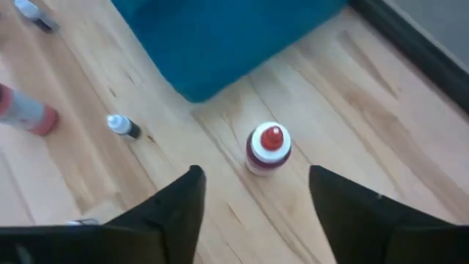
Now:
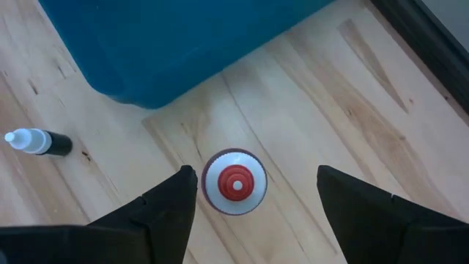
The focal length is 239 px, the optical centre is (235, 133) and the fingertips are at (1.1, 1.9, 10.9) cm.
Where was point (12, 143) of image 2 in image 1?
[110, 123]
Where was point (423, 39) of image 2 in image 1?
[405, 42]
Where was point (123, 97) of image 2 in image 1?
[182, 88]
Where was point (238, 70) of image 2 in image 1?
[261, 73]
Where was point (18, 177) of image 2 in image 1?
[102, 154]
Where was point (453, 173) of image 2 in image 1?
[440, 144]
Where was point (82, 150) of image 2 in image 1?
[147, 135]
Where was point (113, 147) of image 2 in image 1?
[169, 131]
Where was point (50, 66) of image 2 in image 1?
[123, 76]
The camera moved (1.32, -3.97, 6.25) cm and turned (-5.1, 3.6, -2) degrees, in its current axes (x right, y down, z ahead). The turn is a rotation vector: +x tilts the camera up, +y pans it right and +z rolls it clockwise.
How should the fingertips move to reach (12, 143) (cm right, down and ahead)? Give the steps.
Same point in image 1: (110, 123)
Lens distortion: small
With the camera's turn undone = (110, 123) rotated by (5.1, -3.6, 2) degrees = (90, 96)
Disparity in x = 90 - 12 = 78 px
Pixels from centre = 90 - 235 = -145 px
Depth = (focal length × move right - pixels from centre × move ahead) / disparity = (239 × 1.32 - (-145) × 6.25) / 78 = (315.48 - (-906.25)) / 78 = 1221.73 / 78 = 15.7 cm
Right of the camera ≈ -14.8 cm
Down from the camera ≈ 0.6 cm
Offset = (right, down, depth) - fingertips = (-14.8, 0.6, 15.7) - (1.1, 1.9, 10.9) = (-15.9, -1.3, 4.8) cm
Is that point where the fingertips would close? no
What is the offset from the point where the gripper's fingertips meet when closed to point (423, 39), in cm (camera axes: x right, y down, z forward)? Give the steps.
Same point in image 1: (405, 42)
Lens distortion: small
With the camera's turn undone = (405, 42) rotated by (5.1, -3.6, 2) degrees = (392, 27)
Disparity in x = 392 - 423 = -31 px
Pixels from centre = 392 - 235 = 157 px
Depth = (focal length × move right - pixels from centre × move ahead) / disparity = (239 × 1.32 - 157 × 6.25) / (-31) = (315.48 - 981.25) / (-31) = -665.77 / (-31) = 21.5 cm
Right of the camera ≈ 17.2 cm
Down from the camera ≈ -8.6 cm
Offset = (right, down, depth) - fingertips = (17.2, -8.6, 21.5) - (1.1, 1.9, 10.9) = (16.1, -10.5, 10.6) cm
Is that point where the fingertips would close? no
